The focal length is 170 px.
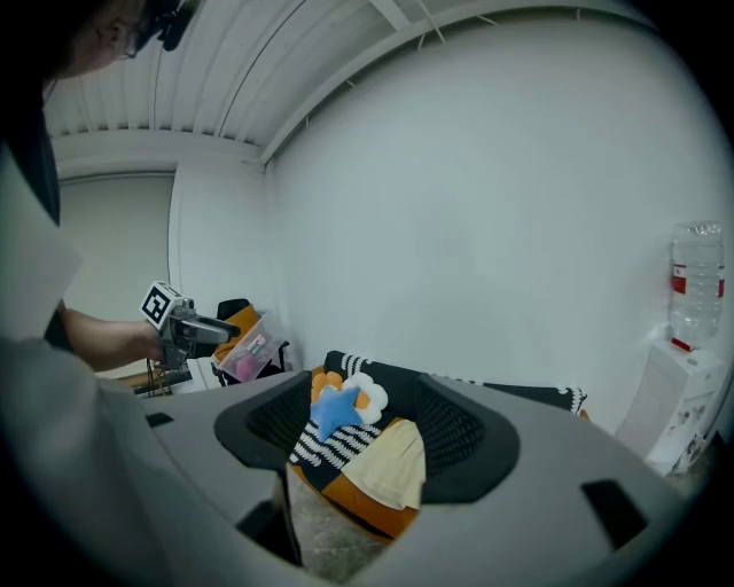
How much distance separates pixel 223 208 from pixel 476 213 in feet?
7.464

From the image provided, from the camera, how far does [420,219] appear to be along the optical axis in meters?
0.803

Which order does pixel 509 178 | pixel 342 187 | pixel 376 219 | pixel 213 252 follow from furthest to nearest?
pixel 213 252, pixel 342 187, pixel 376 219, pixel 509 178

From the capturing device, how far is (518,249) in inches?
21.45

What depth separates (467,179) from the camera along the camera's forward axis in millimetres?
632

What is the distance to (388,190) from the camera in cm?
89.8

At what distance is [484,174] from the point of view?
22.86 inches

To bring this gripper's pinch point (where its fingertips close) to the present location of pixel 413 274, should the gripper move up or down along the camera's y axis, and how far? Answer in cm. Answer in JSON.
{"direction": "up", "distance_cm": 13.0}

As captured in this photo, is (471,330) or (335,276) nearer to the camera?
(471,330)

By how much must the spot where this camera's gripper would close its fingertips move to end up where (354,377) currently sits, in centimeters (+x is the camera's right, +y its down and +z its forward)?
(-6.1, 50.8, 92.9)

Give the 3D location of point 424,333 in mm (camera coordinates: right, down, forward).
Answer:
(303, 221, 846)

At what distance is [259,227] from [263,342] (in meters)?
1.333

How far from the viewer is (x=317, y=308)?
1.437 m

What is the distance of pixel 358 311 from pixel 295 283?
83.9 cm

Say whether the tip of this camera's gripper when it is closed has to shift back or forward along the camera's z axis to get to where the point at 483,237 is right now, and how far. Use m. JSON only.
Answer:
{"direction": "forward", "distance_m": 0.525}

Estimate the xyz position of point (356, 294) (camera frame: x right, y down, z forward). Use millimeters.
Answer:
(-62, 28, 1126)

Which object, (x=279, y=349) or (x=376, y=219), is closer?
(x=376, y=219)

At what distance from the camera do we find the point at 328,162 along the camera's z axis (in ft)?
3.904

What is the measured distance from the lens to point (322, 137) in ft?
3.981

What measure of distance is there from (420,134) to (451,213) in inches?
19.65

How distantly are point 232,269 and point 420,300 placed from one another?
1.819 m

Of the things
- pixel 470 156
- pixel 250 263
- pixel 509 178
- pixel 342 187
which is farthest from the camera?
pixel 250 263

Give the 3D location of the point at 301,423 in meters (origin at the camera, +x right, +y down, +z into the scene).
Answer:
(-0.034, 0.072, 0.076)

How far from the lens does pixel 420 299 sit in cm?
84.7

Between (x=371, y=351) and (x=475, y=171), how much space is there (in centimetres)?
114.3

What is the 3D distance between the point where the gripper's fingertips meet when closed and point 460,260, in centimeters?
75.6
